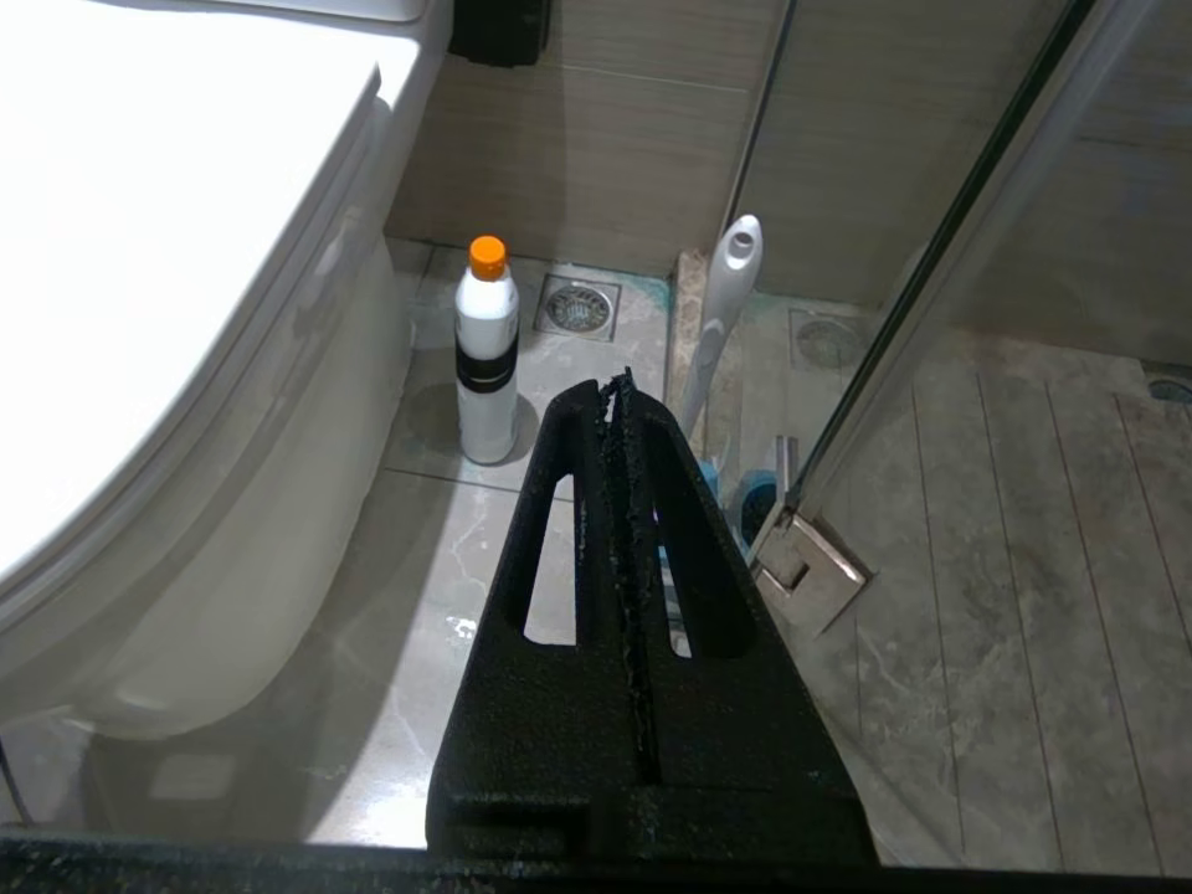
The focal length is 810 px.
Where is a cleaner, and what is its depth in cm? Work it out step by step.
Location: (486, 354)
Edges: (454, 351), (518, 350)
Size in the image = sqrt((518 - 454)^2 + (351 - 350)^2) = 64 px
Physical size: about 5.9 cm
Depth = focal length * physical size / size in the image = 810 * 5.9 / 64 = 74.7 cm
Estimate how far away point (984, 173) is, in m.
0.302
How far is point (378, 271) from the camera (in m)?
0.806
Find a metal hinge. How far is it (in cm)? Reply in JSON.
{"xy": [806, 568], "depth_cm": 50.3}
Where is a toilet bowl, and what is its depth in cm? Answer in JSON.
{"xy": [252, 535], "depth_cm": 66.2}
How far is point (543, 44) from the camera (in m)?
0.831
